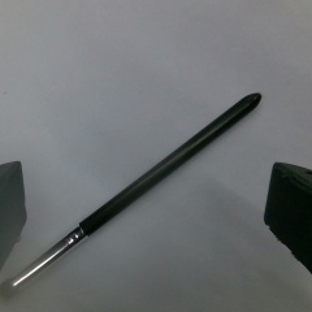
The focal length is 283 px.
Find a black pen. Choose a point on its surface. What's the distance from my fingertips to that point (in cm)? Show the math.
Where the fingertips would meet: at (141, 171), depth ≈ 11.2 cm
Black pen: at (169, 161), depth ≈ 13.2 cm
Ahead = object depth - fingertip depth = 13.2 - 11.2 = 2.0 cm
Right of the fingertips ≈ 1.5 cm
Down from the fingertips ≈ -0.3 cm
Straight-line distance = √(ahead² + right² + down²) = √(2.0² + 1.5² + (-0.3)²) = 2.5 cm
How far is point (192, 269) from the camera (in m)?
0.129
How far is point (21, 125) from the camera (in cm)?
14.8
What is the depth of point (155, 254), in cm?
13.1
